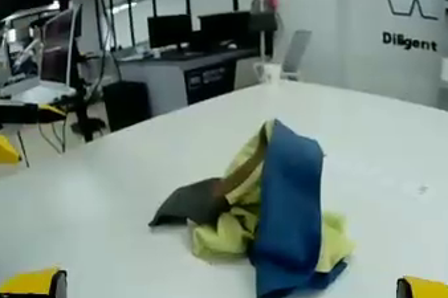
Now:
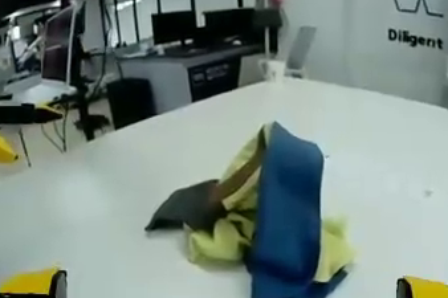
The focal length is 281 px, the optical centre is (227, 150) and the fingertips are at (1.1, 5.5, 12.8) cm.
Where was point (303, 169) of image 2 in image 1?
[304, 165]
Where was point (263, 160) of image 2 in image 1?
[265, 156]
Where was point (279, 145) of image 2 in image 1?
[280, 141]
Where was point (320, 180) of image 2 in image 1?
[319, 176]
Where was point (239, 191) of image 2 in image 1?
[242, 185]
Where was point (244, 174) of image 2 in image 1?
[246, 169]
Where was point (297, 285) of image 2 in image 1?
[300, 274]
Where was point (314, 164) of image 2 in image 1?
[315, 161]
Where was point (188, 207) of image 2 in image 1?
[192, 203]
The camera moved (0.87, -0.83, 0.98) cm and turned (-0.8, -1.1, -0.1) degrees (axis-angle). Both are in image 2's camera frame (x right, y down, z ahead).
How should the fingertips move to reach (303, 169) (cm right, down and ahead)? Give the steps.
In image 1: (304, 165)
Lens distortion: small
Without the rotation = (304, 165) rotated by (0.8, 1.1, 0.1) degrees = (310, 161)
Disparity in y = 161 - 169 = -8 px, too small to triangulate
Depth by eye ≈ 25.9 cm
Right of the camera ≈ 7.2 cm
Down from the camera ≈ 1.8 cm
From the fingertips = (right, down, depth) - fingertips = (7.2, 1.8, 25.9) - (1.1, 5.5, 12.8) = (6.1, -3.7, 13.1) cm
Would the fingertips close on that exact spot? no
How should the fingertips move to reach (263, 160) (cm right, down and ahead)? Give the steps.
In image 1: (265, 156)
Lens distortion: small
Without the rotation = (265, 156) rotated by (0.8, 1.1, 0.1) degrees = (270, 152)
Disparity in y = 152 - 160 = -8 px, too small to triangulate
Depth by eye ≈ 26.6 cm
Right of the camera = (x - centre x) · depth / focal length = (263 - 227) · 26.6 / 281 = 3.4 cm
Down from the camera = (y - centre y) · depth / focal length = (160 - 150) · 26.6 / 281 = 0.9 cm
From the fingertips = (right, down, depth) - fingertips = (3.4, 0.9, 26.6) - (1.1, 5.5, 12.8) = (2.3, -4.6, 13.8) cm
Would the fingertips close on that exact spot? no
